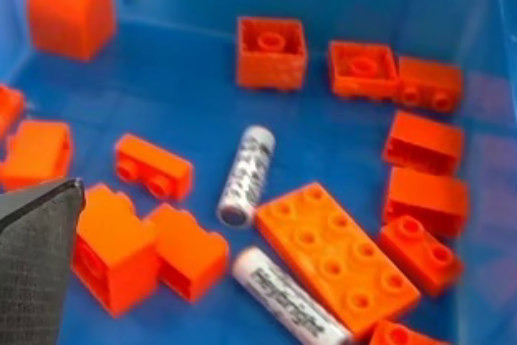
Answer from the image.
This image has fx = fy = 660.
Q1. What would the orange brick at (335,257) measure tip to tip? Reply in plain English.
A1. It's about 5.9 centimeters long.

